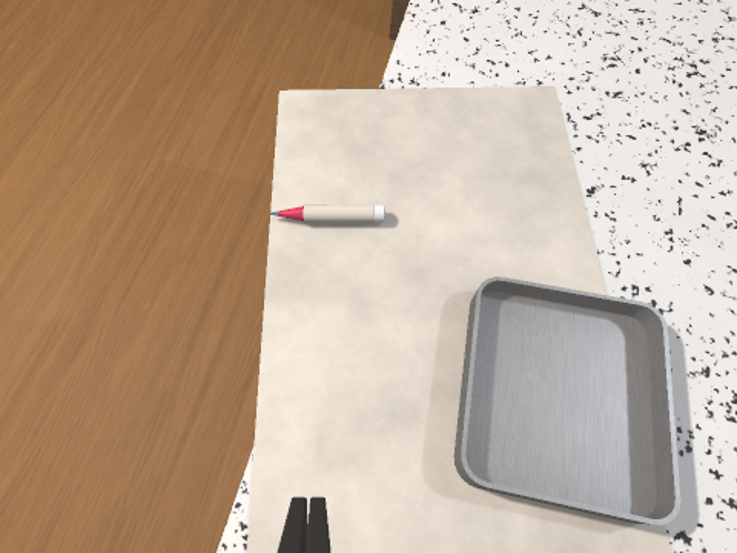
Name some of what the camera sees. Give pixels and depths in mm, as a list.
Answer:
- tray (568, 401): 334 mm
- marker (335, 214): 377 mm

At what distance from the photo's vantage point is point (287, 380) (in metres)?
0.334

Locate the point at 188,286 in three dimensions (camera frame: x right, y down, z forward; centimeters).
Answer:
(-40.1, 2.2, 105.2)

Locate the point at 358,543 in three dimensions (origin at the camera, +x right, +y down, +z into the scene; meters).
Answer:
(-0.007, 0.161, 0.295)

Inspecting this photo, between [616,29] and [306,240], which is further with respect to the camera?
[616,29]

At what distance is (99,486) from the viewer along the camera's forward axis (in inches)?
34.44

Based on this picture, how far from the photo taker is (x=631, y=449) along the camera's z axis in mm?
323

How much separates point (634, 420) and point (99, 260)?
42.85 inches

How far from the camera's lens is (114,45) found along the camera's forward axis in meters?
1.360

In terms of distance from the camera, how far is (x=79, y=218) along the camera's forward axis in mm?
1114

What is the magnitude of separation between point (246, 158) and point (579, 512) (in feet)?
3.574

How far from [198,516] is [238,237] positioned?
0.581 metres

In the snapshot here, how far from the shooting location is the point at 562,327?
1.167ft

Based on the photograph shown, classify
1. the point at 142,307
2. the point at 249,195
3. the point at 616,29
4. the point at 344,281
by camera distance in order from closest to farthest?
the point at 344,281 < the point at 616,29 < the point at 142,307 < the point at 249,195

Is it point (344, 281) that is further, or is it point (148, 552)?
point (148, 552)

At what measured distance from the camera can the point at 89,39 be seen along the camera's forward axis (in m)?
1.368

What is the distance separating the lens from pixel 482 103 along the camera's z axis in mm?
448

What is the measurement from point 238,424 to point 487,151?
0.736 metres
